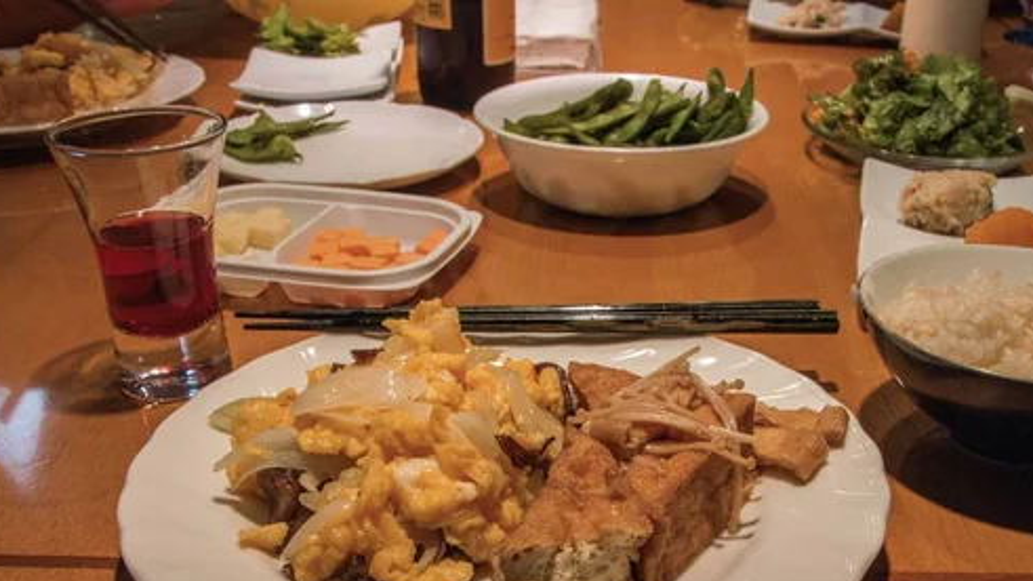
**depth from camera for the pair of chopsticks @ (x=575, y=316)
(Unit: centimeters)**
59.6 centimeters.

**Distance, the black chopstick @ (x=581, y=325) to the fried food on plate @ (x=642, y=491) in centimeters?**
13.5 centimeters.

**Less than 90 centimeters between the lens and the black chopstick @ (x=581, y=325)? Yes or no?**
Yes.

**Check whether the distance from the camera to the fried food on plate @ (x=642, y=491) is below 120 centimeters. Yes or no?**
Yes.

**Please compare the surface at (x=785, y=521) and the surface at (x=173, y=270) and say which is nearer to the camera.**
The surface at (x=785, y=521).

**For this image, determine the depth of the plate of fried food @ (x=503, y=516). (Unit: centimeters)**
48.6 centimeters.

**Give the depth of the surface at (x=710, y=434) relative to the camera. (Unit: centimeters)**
50.1 centimeters.

